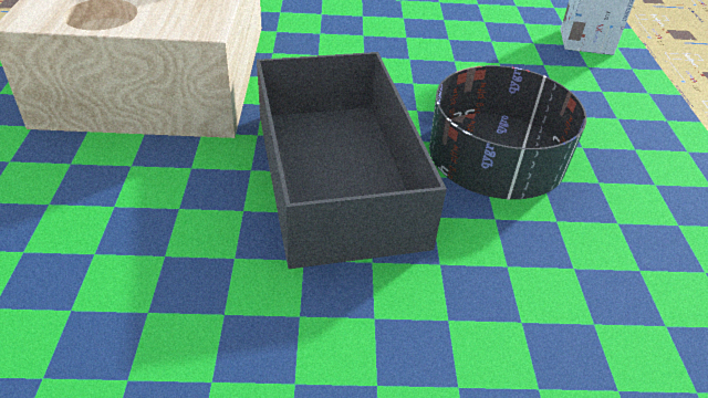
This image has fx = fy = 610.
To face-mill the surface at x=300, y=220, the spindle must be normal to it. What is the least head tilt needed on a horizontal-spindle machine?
0 deg
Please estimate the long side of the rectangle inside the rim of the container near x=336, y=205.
12.7 centimetres
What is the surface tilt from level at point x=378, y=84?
90 deg
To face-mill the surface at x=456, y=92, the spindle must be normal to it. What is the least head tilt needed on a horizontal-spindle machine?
2 deg
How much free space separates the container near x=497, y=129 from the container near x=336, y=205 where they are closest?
2.1 centimetres
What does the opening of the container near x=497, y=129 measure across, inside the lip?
8.5 centimetres
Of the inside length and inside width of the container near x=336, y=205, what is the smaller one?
7.2 centimetres
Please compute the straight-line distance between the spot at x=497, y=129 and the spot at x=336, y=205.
16.1 centimetres
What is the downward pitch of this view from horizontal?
42 deg
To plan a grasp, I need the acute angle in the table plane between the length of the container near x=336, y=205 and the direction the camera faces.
15 deg
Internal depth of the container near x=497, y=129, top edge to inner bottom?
3.5 centimetres
